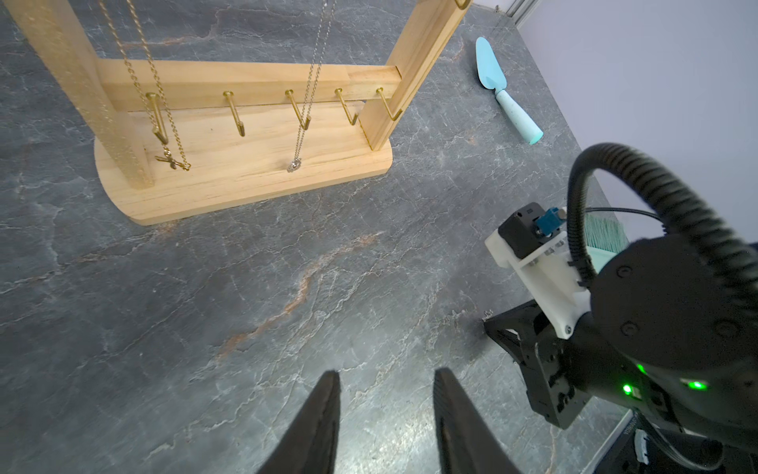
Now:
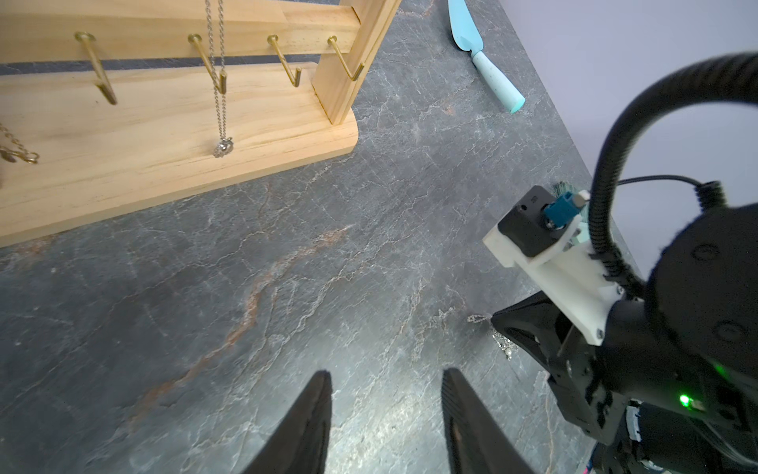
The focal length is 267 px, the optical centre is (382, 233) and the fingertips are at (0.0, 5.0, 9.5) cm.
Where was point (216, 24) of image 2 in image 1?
[312, 85]
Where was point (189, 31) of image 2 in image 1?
[287, 88]
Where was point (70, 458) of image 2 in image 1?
[180, 375]
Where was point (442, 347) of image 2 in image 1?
[453, 342]
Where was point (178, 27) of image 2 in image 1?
[281, 86]
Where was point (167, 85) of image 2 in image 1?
[256, 118]
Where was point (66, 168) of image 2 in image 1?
[190, 174]
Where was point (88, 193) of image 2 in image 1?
[203, 192]
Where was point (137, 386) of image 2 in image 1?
[224, 333]
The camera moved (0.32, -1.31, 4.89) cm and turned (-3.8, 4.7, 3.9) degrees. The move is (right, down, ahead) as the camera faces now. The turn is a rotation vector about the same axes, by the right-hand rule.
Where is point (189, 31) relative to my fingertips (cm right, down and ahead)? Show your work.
Match in image 1: (287, 88)
Lens distortion: small
Corrected for the turn = (287, 88) rotated by (3.8, -4.7, -3.9) degrees = (246, 67)
Disparity in x = 246 - 189 = 57 px
Pixels from centre = 246 - 382 = -136 px
Depth = (focal length * move right - pixels from centre * move ahead) / disparity = (267 * 0.32 - (-136) * 4.89) / 57 = (85.44 - (-665.04)) / 57 = 750.48 / 57 = 13.2 cm
Right of the camera ≈ -9.6 cm
Down from the camera ≈ -9.4 cm
From the fingertips = (right, down, depth) - fingertips = (-9.6, -9.4, 13.2) - (0.0, 5.0, 9.5) = (-9.6, -14.4, 3.7) cm
Between the fingers? no
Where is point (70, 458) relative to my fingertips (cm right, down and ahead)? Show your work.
Match in image 1: (180, 375)
Lens distortion: small
Corrected for the turn = (180, 375) rotated by (3.8, -4.7, -3.9) degrees = (162, 376)
Disparity in x = 162 - 70 = 92 px
Pixels from centre = 162 - 382 = -220 px
Depth = (focal length * move right - pixels from centre * move ahead) / disparity = (267 * 0.32 - (-220) * 4.89) / 92 = (85.44 - (-1075.8)) / 92 = 1161.24 / 92 = 12.6 cm
Right of the camera ≈ -14.8 cm
Down from the camera ≈ 9.9 cm
From the fingertips = (right, down, depth) - fingertips = (-14.8, 9.9, 12.6) - (0.0, 5.0, 9.5) = (-14.8, 4.9, 3.1) cm
Between the fingers? no
